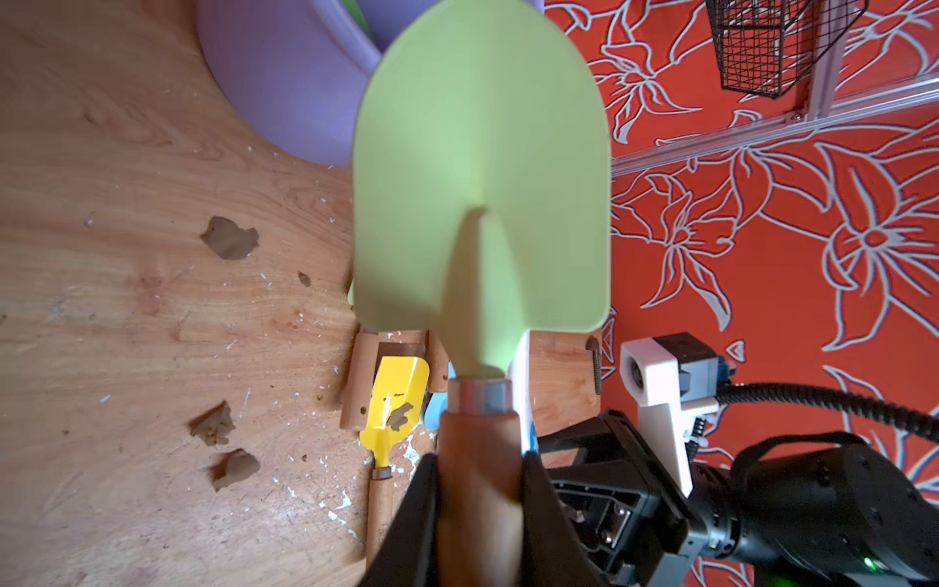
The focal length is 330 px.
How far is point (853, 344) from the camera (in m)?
0.576
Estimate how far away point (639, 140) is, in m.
0.796
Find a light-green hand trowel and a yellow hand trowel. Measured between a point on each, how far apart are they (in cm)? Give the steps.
Light-green hand trowel: at (480, 149), depth ≈ 8.1 cm
Yellow hand trowel: at (402, 375), depth ≈ 34.3 cm
Gap in the image plane ≈ 14.3 cm
Depth gap = 34.3 − 8.1 = 26.2 cm
Distance = √(gap in the image plane² + depth gap²) = √(14.3² + 26.2²) = 29.8 cm
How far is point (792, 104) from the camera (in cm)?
63.9
